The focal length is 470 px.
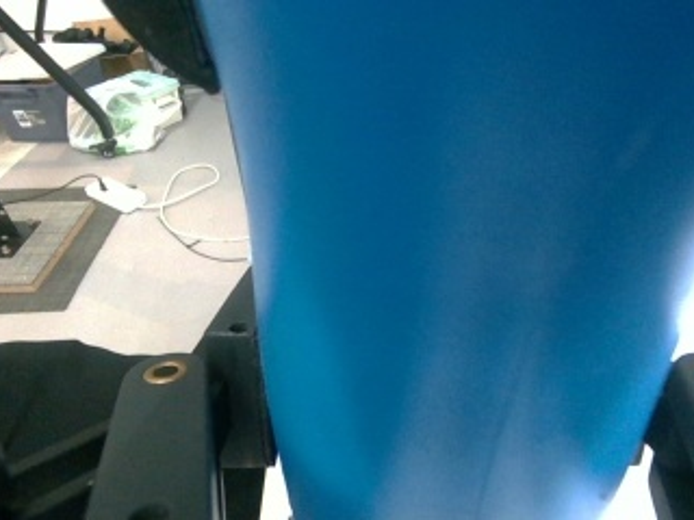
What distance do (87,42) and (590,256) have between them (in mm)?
2997

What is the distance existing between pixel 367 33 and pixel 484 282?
26mm

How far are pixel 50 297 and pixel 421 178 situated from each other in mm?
1594

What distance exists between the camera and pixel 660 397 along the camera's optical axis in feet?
0.24

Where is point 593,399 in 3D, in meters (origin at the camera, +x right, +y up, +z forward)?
(0.031, -0.018, 0.058)

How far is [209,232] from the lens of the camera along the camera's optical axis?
1.55 metres

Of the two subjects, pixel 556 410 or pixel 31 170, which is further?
pixel 31 170

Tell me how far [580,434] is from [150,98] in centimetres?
239.4

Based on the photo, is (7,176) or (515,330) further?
(7,176)

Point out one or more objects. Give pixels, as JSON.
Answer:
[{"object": "white cable", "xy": [170, 198]}]

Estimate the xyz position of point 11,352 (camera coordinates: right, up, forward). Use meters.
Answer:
(-0.257, -0.071, 0.371)

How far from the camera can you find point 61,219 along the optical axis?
167.8cm

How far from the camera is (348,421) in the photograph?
0.06m

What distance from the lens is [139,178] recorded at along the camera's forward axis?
6.210 feet

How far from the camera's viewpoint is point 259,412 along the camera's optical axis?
0.260 feet

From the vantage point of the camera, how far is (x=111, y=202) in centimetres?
176.0

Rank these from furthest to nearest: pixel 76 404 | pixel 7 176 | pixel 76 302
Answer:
1. pixel 7 176
2. pixel 76 302
3. pixel 76 404

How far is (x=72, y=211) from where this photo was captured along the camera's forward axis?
1723mm
